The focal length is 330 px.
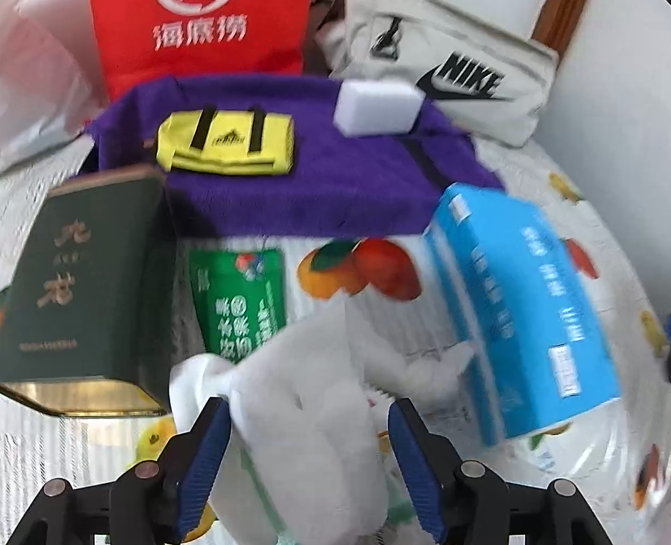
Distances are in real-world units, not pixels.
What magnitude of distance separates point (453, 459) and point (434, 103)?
1.293 ft

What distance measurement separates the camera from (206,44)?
272 mm

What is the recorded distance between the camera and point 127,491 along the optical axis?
52 millimetres

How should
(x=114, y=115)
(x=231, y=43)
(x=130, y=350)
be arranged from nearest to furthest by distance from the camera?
1. (x=130, y=350)
2. (x=114, y=115)
3. (x=231, y=43)

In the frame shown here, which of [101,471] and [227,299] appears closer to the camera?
[101,471]

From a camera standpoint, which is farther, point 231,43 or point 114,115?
point 231,43

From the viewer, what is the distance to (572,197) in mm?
386

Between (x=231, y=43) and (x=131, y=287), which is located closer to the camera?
(x=131, y=287)

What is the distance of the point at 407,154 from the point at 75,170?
0.324 metres

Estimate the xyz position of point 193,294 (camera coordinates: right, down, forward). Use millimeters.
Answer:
(-80, 11, 176)

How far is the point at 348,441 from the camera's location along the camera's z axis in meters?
0.106

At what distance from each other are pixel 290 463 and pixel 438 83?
0.411m

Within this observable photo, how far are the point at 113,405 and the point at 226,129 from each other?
0.750 ft

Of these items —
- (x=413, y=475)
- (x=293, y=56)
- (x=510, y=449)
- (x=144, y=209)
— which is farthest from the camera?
(x=293, y=56)

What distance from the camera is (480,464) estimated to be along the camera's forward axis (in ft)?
0.227

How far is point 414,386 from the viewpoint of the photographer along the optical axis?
0.162 meters

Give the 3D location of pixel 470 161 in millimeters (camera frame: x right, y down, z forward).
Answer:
(127, -107, 283)

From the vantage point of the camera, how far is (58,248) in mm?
114

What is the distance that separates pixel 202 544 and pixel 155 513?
0.091m

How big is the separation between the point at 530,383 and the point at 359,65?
1.210 feet

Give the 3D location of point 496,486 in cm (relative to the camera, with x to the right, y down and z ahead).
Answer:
(4.0, 4.9, 6.1)

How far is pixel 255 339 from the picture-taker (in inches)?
6.77

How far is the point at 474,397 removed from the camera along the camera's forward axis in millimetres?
176
